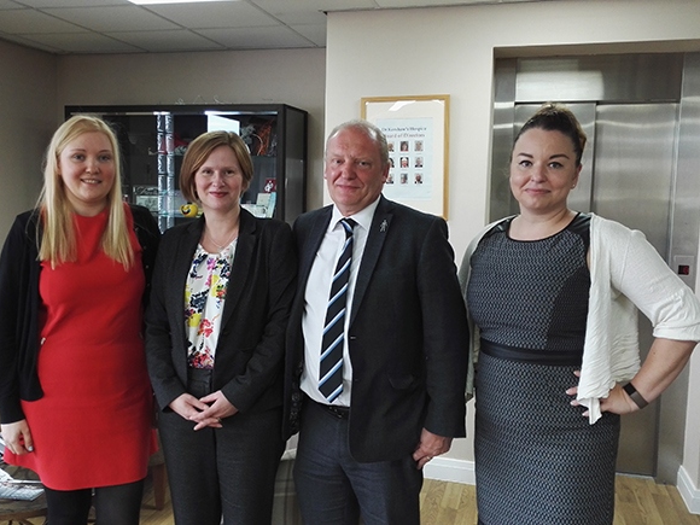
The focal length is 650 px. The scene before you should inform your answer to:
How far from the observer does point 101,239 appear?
1.92 metres

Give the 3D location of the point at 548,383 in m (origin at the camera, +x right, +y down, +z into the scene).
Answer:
(0.50, 0.30, 1.63)

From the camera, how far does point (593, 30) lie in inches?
124

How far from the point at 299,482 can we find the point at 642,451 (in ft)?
8.39

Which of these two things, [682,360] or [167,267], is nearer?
[682,360]

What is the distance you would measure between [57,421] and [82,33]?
306 centimetres

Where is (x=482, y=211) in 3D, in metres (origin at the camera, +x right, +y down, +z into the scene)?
(0.69, -0.26, 3.37)

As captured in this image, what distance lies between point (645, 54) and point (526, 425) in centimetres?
255

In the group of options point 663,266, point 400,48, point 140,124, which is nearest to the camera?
point 663,266

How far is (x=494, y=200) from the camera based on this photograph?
3.61 meters

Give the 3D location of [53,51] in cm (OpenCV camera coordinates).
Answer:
(-218, -155, 473)

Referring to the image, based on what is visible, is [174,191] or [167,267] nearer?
[167,267]

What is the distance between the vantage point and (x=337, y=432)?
1.80m

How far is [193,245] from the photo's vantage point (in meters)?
1.92

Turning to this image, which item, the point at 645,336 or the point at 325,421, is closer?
the point at 325,421

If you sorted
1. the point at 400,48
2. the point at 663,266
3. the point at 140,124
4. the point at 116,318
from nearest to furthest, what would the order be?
the point at 663,266 → the point at 116,318 → the point at 400,48 → the point at 140,124

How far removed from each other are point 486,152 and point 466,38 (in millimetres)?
591

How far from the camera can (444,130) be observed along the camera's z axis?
3.35 meters

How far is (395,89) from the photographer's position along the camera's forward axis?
11.2ft

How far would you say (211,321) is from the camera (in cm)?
185

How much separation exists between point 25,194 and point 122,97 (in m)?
1.01

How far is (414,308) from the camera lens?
177 centimetres

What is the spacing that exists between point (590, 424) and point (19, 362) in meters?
1.59
